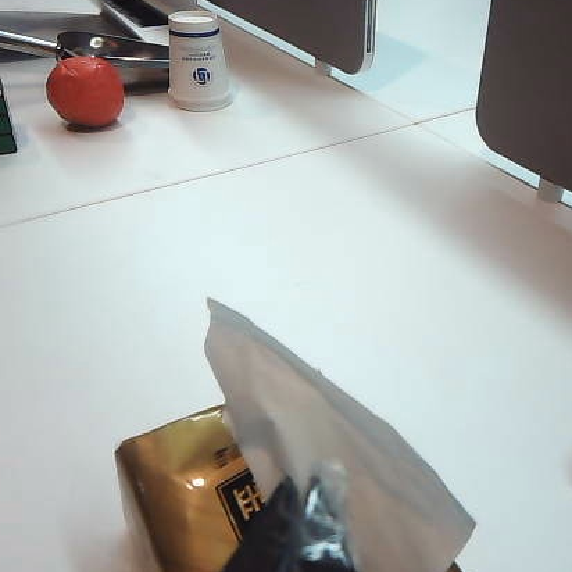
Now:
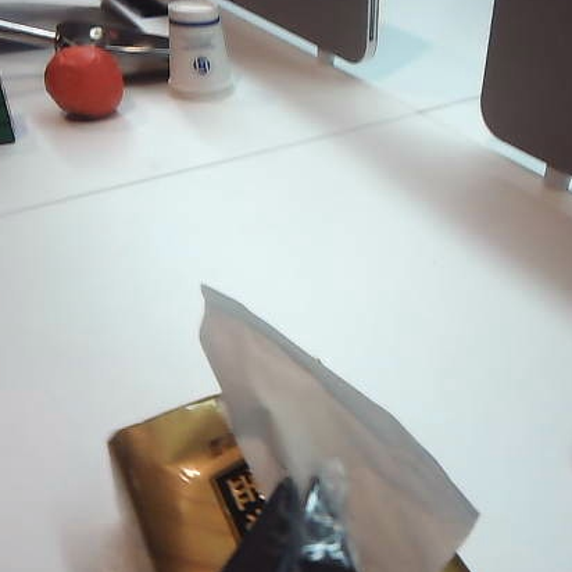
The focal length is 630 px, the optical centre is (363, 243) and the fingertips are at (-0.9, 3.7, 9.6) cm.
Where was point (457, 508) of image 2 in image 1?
[456, 519]
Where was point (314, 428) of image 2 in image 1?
[316, 438]
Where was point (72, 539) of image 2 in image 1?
[80, 548]
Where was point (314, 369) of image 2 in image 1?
[315, 381]
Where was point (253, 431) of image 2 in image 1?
[257, 441]
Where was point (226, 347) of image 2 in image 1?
[231, 359]
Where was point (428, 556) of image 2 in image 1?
[427, 565]
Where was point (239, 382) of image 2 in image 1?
[243, 393]
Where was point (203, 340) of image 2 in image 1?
[208, 352]
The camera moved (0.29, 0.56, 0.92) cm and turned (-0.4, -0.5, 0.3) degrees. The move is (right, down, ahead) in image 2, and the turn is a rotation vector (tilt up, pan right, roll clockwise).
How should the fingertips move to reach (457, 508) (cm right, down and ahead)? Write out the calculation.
Match in image 1: (456, 519)
Lens distortion: small
With the camera's turn undone = (456, 519) rotated by (0.4, 0.5, -0.3) degrees = (463, 514)
Disparity in x = 463 - 457 = 6 px, too small to triangulate
Depth ≈ 20.6 cm
Right of the camera = (x - centre x) × depth / focal length = (457 - 363) × 20.6 / 630 = 3.1 cm
Down from the camera = (y - centre y) × depth / focal length = (508 - 243) × 20.6 / 630 = 8.7 cm
Offset = (right, down, depth) - fingertips = (3.1, 8.7, 20.6) - (-0.9, 3.7, 9.6) = (4.0, 5.0, 11.0) cm
Would the fingertips close on that exact spot? no
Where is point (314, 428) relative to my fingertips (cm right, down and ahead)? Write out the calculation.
Match in image 1: (316, 438)
Lens distortion: small
With the camera's turn undone = (316, 438) rotated by (0.4, 0.5, -0.3) degrees = (323, 433)
Disparity in x = 323 - 314 = 9 px, too small to triangulate
Depth ≈ 22.6 cm
Right of the camera = (x - centre x) × depth / focal length = (314 - 363) × 22.6 / 630 = -1.8 cm
Down from the camera = (y - centre y) × depth / focal length = (428 - 243) × 22.6 / 630 = 6.6 cm
Offset = (right, down, depth) - fingertips = (-1.8, 6.6, 22.6) - (-0.9, 3.7, 9.6) = (-0.9, 2.9, 13.0) cm
Would the fingertips close on that exact spot? no
